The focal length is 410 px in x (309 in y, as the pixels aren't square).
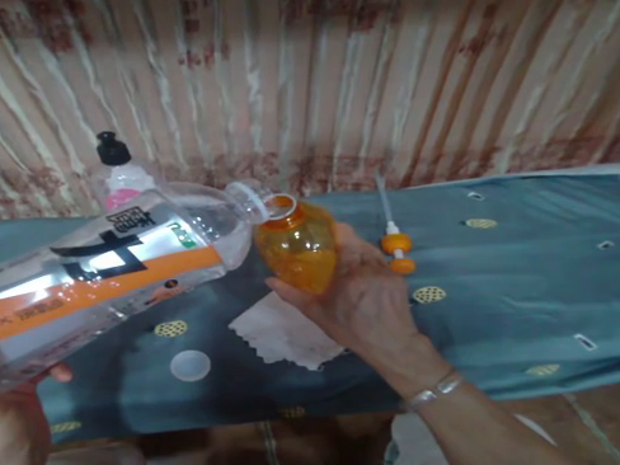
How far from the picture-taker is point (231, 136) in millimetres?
1045

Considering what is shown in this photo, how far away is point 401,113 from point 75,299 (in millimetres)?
964

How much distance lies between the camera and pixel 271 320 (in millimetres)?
442

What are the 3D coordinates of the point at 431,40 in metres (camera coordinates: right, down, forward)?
(0.220, -0.483, 0.906)

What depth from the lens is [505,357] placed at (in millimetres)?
446

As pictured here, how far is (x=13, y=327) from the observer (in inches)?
7.11

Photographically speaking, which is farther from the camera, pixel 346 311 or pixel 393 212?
pixel 393 212

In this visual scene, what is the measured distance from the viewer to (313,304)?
32.1 cm

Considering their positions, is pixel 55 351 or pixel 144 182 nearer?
pixel 55 351

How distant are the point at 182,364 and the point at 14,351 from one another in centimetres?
21.9

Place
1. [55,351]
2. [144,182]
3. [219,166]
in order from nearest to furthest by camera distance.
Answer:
[55,351]
[144,182]
[219,166]

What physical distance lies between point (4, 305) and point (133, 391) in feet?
0.798

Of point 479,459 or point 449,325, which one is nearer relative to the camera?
point 479,459

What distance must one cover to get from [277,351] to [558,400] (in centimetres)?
74.8

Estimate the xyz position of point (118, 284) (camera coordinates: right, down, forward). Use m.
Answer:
(-0.105, 0.037, 0.205)

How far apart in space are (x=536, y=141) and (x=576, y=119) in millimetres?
91

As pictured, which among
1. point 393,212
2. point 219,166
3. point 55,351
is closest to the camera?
point 55,351

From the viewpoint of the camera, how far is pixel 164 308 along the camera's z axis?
1.487 ft

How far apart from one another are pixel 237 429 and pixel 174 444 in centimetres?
12.3

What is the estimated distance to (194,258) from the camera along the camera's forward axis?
220mm

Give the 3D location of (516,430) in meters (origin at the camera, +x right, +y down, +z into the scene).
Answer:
(0.135, 0.175, 0.277)

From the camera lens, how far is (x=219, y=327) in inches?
17.04

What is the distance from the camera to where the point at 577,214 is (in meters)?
0.657
